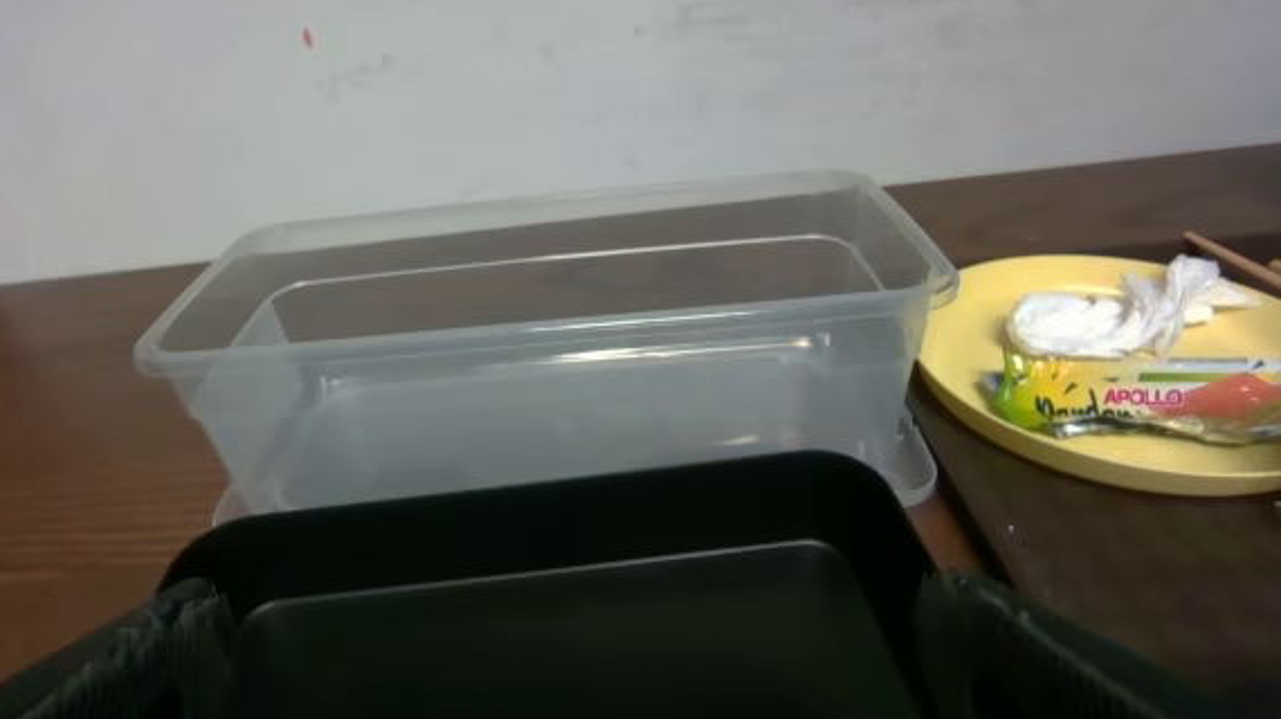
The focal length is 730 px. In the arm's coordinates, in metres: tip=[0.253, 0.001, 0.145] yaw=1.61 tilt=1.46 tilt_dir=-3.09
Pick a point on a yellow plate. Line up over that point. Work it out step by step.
Yellow plate: pixel (1154, 463)
Where the gripper would land: below the picture
Error right in the picture ≈ 0.235 m
Error up in the picture ≈ 0.170 m
Picture right, in the arm's axes = (cos(yaw), sin(yaw)) = (cos(1.61), sin(1.61)) = (-0.039, 0.999)
Picture up, in the arm's axes = (-sin(yaw), cos(yaw)) = (-0.999, -0.039)
Move = error right × picture right + error up × picture up = 0.235 × (-0.039, 0.999) + 0.170 × (-0.999, -0.039) = (-0.179, 0.228) m
Target = tip + move = (0.253, 0.001) + (-0.179, 0.228) = (0.074, 0.229) m
Distance to move = √((-0.179)² + 0.228²) = 0.290 m
Lined up before the move (within 0.02 m)? 0.290 ≥ 0.02, so no
